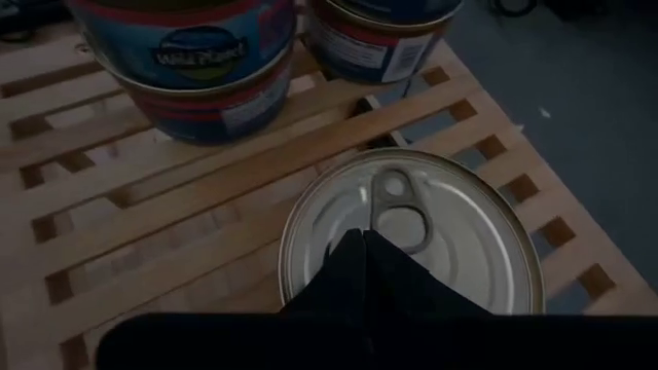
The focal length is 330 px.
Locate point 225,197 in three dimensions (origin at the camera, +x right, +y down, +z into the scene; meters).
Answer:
(-0.048, 0.005, 0.151)

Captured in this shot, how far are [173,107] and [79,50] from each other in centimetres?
9.5

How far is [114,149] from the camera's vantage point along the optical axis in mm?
156

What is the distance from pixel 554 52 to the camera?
148.9cm

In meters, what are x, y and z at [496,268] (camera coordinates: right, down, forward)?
(0.066, 0.033, 0.133)

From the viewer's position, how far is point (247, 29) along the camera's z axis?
0.346 ft

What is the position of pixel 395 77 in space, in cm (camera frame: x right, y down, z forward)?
(3.5, -6.0, 18.2)

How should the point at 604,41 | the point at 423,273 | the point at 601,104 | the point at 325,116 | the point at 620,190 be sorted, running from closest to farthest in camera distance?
the point at 423,273, the point at 325,116, the point at 620,190, the point at 601,104, the point at 604,41

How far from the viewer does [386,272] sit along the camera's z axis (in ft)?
0.24

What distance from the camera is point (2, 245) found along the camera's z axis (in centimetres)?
13.2

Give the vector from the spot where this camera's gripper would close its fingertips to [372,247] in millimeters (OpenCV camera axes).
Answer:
(1, -2, -19)

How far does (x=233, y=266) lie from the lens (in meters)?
0.14

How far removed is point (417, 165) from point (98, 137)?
0.15 metres

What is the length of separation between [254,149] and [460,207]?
98mm

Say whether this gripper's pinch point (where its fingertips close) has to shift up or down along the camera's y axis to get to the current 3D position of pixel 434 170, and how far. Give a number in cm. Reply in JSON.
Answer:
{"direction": "up", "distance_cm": 2.6}

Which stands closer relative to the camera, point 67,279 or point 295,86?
point 67,279

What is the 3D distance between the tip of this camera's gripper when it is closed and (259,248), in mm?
55

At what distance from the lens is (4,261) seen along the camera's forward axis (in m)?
0.13

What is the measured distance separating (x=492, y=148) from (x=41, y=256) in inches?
8.61

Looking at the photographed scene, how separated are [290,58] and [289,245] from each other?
81 mm

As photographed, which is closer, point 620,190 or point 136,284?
point 136,284

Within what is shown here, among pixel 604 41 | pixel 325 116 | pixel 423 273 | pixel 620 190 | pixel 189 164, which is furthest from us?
pixel 604 41

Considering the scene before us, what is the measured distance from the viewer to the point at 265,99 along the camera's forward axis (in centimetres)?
14.3

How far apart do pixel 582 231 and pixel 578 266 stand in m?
0.02

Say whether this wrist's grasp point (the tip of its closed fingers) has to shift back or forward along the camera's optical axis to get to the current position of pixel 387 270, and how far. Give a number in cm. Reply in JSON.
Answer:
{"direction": "back", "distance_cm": 3.4}

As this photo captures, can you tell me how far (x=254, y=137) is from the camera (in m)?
0.16
